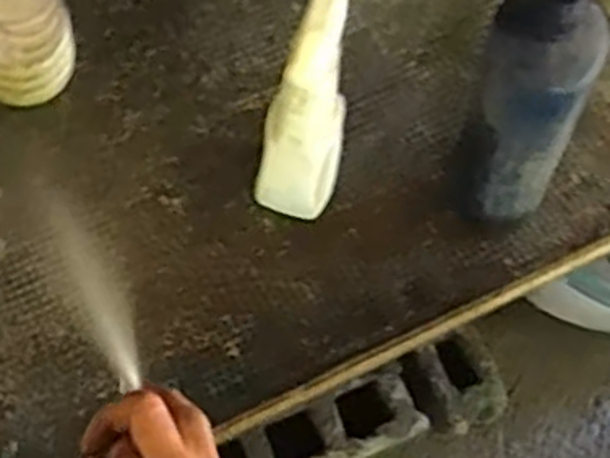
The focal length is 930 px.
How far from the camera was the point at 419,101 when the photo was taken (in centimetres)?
82.5

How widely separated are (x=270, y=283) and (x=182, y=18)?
26.9cm

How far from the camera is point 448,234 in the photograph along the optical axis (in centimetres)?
77.3

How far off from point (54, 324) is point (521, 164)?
378mm

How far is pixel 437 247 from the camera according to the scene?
0.77 metres

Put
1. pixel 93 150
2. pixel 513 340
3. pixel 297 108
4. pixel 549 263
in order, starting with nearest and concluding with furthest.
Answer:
1. pixel 297 108
2. pixel 549 263
3. pixel 93 150
4. pixel 513 340

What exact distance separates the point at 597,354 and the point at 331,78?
1.06 meters

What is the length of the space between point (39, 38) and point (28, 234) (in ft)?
0.52

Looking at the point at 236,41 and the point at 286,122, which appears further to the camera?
the point at 236,41

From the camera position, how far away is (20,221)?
75.4 cm

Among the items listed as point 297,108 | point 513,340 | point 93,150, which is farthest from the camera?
point 513,340

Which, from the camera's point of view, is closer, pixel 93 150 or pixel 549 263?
pixel 549 263

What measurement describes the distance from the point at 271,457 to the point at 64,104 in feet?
2.06

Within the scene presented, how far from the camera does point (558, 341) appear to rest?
1.57 m

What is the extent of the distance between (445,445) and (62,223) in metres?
0.89

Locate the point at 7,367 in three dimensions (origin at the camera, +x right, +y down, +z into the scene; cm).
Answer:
(-23.1, 10.8, 70.6)

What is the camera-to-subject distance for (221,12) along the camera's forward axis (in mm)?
858

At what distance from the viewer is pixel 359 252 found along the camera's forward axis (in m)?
0.77

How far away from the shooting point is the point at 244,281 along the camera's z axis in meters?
0.76

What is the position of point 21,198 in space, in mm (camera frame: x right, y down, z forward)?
(-235, -25, 763)

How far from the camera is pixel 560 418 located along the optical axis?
148.4cm

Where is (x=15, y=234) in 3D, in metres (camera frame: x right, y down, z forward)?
(-0.237, 0.004, 0.750)
